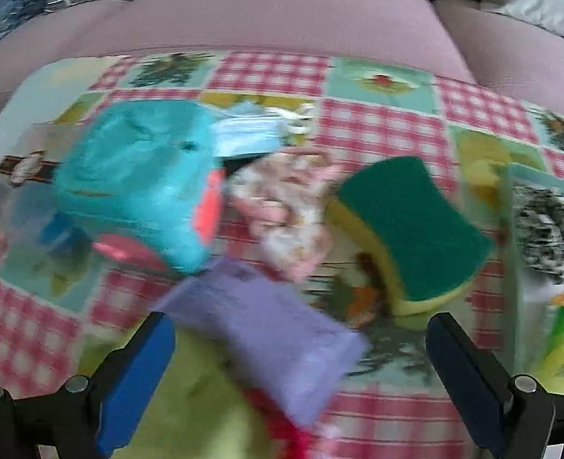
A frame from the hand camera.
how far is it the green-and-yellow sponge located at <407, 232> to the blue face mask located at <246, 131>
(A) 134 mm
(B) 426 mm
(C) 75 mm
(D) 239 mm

(A)

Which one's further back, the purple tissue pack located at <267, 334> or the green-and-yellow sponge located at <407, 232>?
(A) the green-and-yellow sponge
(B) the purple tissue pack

(A)

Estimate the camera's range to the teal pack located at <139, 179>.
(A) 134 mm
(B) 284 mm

(A)

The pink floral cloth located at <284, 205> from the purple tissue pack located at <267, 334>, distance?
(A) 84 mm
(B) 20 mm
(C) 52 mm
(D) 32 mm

(A)

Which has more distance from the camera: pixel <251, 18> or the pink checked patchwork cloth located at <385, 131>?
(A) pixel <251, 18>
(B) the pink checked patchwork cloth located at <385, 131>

(A)

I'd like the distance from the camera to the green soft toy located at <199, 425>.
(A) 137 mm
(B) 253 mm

(A)

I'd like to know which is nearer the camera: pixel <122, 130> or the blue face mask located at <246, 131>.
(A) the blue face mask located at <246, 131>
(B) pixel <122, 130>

(B)

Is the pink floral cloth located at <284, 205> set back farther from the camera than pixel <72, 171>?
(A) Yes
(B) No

(A)

